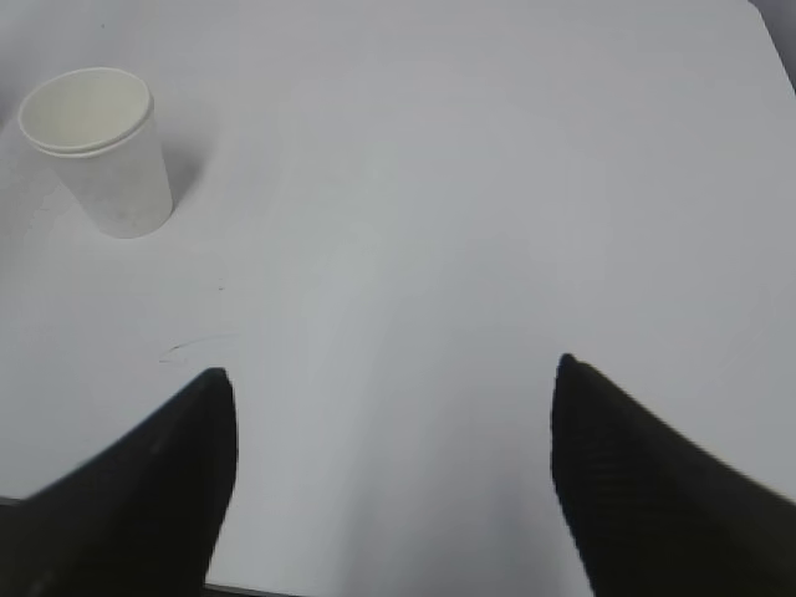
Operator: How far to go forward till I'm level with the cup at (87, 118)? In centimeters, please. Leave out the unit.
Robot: 30
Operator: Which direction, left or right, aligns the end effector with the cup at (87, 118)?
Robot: left
